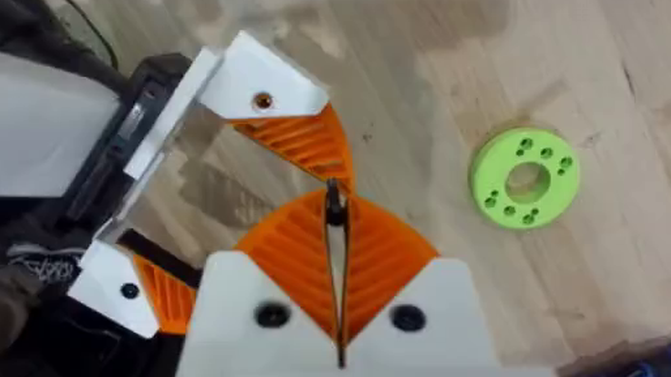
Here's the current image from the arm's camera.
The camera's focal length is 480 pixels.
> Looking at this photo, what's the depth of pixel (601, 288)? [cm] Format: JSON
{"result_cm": 45.8}
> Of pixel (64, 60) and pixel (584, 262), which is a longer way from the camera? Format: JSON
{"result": "pixel (584, 262)"}
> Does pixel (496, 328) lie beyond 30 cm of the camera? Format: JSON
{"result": true}
